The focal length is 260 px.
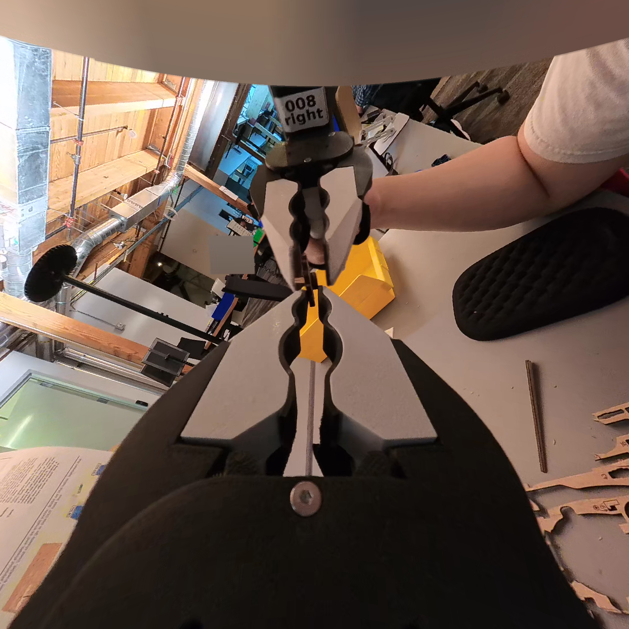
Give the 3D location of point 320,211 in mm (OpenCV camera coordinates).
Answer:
(5, -86, 222)

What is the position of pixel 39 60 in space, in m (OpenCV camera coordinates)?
(-1.771, -1.636, 1.701)

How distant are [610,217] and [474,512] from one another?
37.4 centimetres

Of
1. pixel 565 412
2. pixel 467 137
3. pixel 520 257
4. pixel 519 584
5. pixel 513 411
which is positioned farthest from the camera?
pixel 467 137

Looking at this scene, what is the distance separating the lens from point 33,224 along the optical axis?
238.9 cm

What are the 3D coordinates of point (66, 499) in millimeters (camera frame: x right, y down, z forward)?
(-345, 258, 368)

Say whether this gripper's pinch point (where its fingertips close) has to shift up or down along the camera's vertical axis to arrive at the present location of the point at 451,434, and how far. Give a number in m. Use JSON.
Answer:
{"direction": "down", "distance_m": 0.044}

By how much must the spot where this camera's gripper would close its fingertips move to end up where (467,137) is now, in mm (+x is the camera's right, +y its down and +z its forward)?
(1097, -1249, 1733)

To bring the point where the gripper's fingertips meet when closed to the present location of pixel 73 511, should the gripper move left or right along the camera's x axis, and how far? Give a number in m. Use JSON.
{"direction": "left", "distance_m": 0.328}

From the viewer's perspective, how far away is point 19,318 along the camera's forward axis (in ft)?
7.753

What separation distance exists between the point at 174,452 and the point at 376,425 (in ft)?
0.161

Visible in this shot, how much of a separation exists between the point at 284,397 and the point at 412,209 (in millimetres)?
319

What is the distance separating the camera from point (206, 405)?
2.87 inches

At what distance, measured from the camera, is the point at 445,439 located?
6.4cm

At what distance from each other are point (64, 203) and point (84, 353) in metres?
2.145

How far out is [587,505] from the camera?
20.3cm

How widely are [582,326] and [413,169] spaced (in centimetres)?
73.3

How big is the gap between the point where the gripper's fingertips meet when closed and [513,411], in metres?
0.268

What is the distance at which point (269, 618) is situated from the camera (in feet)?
0.123

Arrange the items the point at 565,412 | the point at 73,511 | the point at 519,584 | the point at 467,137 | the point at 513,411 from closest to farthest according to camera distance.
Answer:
the point at 519,584 < the point at 565,412 < the point at 513,411 < the point at 73,511 < the point at 467,137

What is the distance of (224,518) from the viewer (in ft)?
0.156

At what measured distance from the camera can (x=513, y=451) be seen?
26.0cm

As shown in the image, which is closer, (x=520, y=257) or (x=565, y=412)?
(x=565, y=412)

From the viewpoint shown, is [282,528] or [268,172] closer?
[282,528]

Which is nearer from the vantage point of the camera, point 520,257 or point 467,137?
point 520,257

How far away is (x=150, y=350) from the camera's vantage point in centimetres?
218.6

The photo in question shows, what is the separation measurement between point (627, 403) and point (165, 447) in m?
0.321
